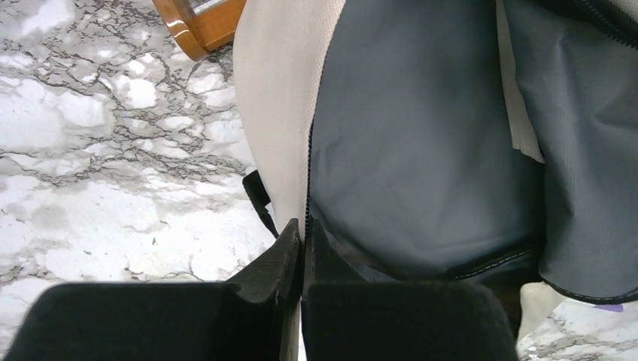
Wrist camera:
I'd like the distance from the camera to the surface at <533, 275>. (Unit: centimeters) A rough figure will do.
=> 26 cm
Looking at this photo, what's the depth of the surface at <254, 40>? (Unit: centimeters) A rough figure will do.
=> 17 cm
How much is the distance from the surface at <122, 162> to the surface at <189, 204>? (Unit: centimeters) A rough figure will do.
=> 6 cm
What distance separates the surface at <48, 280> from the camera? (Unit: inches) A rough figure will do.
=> 11 in
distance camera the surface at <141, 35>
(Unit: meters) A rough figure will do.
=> 0.22 m
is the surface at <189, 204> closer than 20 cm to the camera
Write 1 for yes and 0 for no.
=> 0
